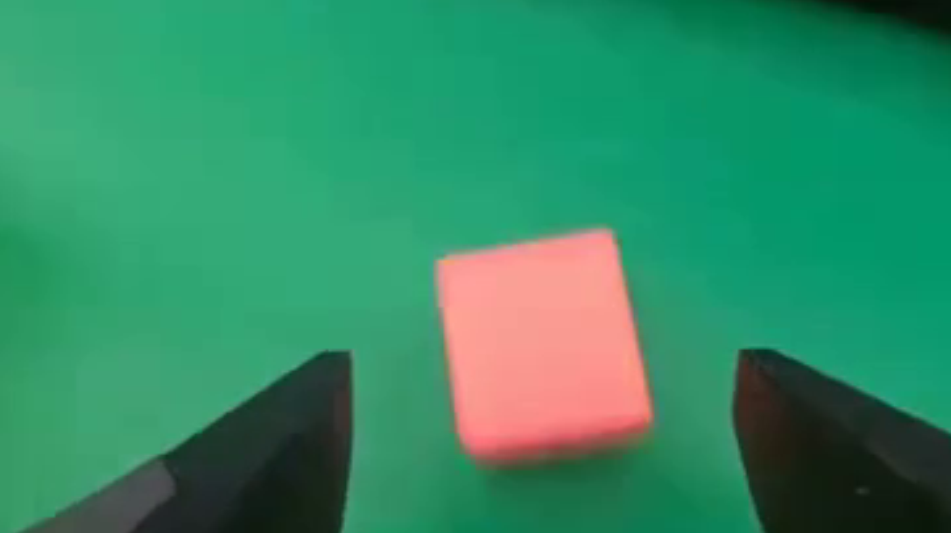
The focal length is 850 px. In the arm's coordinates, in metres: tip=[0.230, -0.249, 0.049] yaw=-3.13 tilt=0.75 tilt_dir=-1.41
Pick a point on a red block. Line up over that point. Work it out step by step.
Red block: pixel (539, 345)
Where the gripper would land: (547, 415)
Offset right in the picture ≈ -0.001 m
Offset up in the picture ≈ 0.010 m
Picture right, in the arm's axes = (cos(yaw), sin(yaw)) = (cos(-3.13), sin(-3.13)) = (-1.000, -0.012)
Picture up, in the arm's axes = (-sin(yaw), cos(yaw)) = (0.012, -1.000)
Move = offset right * picture right + offset up * picture up = -0.001 * (-1.000, -0.012) + 0.010 * (0.012, -1.000) = (0.001, -0.010) m
Target = tip + move = (0.230, -0.249) + (0.001, -0.010) = (0.231, -0.259) m
Distance to move = sqrt(0.001^2 + (-0.010)^2) = 0.010 m
Lined up before moving (within 0.02 m)? 0.010 < 0.02, so yes
